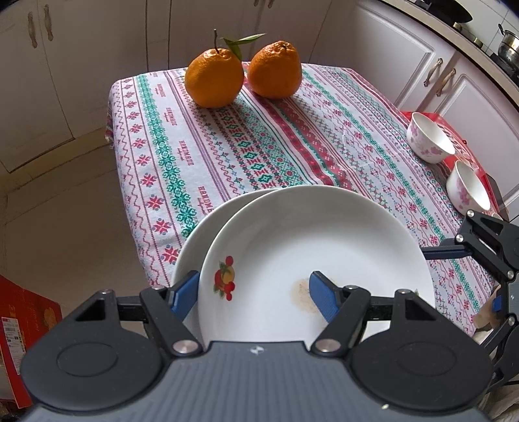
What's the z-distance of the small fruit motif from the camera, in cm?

14.7 centimetres

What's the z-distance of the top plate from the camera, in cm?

17.8 centimetres

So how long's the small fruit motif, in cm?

2.3 centimetres

